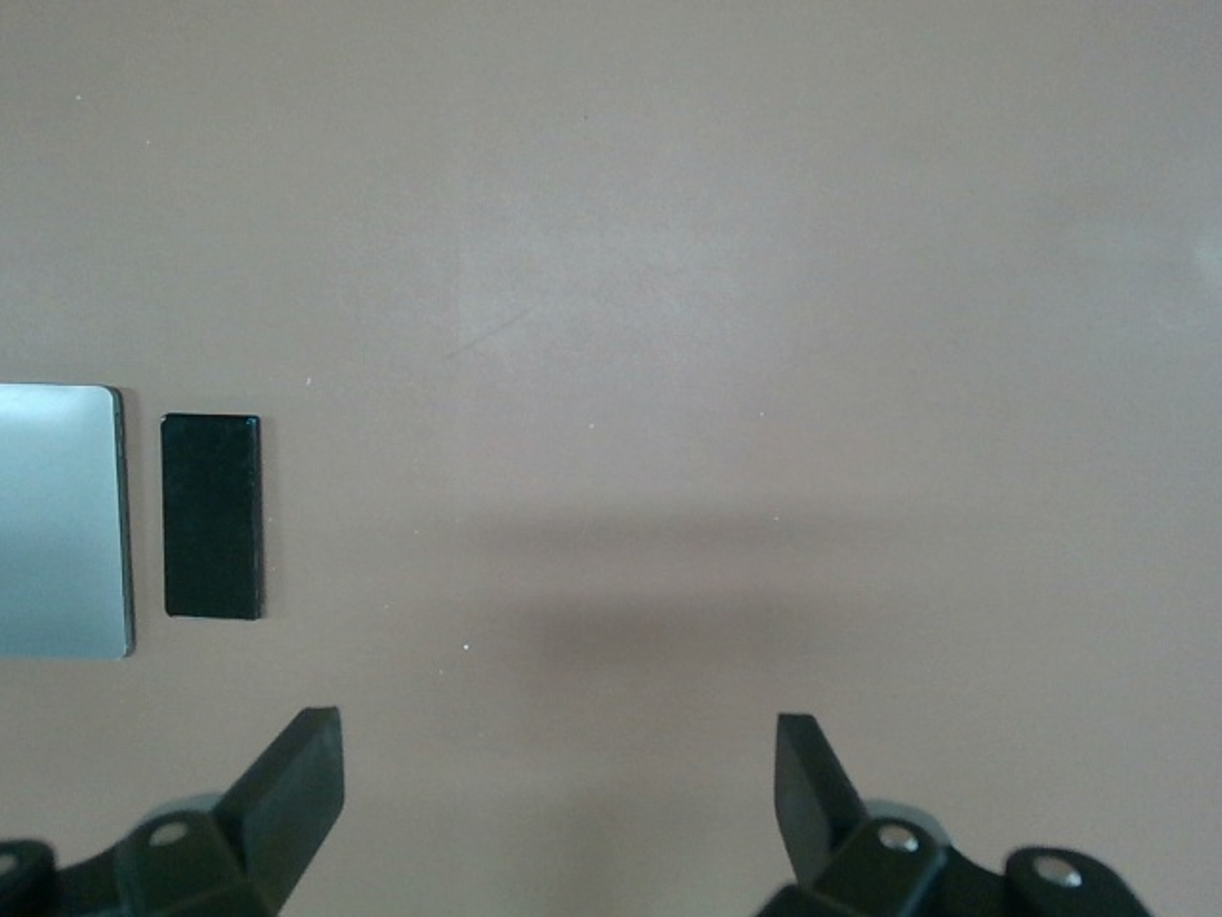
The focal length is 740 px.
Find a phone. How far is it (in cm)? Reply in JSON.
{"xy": [210, 516], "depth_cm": 55.7}
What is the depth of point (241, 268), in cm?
54.4
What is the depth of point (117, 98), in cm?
53.2
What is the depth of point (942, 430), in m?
0.55
